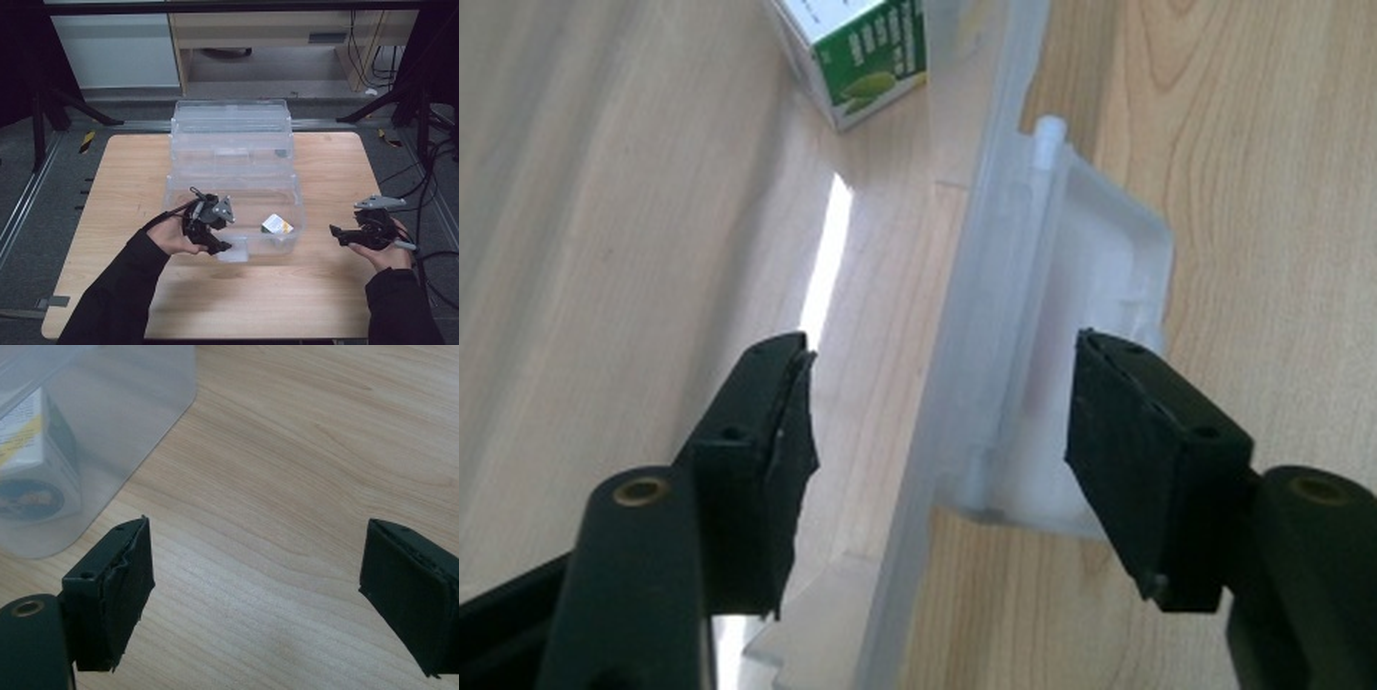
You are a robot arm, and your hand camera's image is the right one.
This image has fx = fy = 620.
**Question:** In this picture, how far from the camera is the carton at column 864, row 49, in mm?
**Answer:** 174 mm

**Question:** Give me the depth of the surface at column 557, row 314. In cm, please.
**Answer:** 20.0 cm

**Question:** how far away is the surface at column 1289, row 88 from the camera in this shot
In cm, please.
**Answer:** 20.5 cm

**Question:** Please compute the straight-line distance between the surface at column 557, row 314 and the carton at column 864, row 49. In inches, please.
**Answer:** 5.1 in

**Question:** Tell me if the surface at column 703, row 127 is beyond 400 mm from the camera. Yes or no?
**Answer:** no

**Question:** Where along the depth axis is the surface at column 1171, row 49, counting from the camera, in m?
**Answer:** 0.210 m

